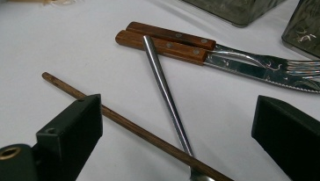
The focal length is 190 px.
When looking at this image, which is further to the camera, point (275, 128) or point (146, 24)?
point (146, 24)

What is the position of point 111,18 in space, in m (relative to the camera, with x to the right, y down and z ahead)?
(-0.064, -0.095, 0.247)

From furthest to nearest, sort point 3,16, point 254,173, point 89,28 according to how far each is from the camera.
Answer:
point 3,16, point 89,28, point 254,173

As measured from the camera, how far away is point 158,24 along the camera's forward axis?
8.94 inches

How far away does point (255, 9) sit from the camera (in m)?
0.200

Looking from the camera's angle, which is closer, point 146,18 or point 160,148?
point 160,148

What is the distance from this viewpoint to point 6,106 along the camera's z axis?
16.8 cm

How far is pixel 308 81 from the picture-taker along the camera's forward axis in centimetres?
15.1

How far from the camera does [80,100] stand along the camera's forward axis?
85 mm

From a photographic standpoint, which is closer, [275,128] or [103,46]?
[275,128]

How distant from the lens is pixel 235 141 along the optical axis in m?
0.130

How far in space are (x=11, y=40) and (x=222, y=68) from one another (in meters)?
0.254

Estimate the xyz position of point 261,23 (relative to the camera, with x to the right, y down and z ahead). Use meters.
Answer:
(0.112, -0.074, 0.210)

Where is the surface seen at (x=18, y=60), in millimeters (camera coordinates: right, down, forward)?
(-156, -33, 208)

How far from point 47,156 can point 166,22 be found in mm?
202

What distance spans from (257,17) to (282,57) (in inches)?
2.48

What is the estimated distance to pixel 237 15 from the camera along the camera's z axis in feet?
0.663

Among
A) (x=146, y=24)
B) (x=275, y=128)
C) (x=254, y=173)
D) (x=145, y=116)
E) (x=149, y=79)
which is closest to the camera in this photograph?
(x=275, y=128)

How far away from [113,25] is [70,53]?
0.062 metres

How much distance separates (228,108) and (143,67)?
0.279ft

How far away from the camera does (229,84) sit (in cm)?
16.1

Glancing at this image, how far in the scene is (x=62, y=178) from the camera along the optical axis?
2.43 inches

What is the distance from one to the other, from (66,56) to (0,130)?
0.299 ft
